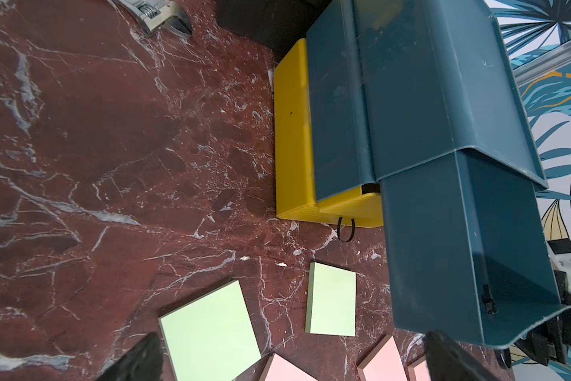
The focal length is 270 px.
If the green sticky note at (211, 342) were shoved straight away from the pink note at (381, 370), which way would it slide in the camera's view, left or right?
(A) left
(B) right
(A) left
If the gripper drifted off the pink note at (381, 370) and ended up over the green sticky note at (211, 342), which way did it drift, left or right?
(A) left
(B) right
(A) left
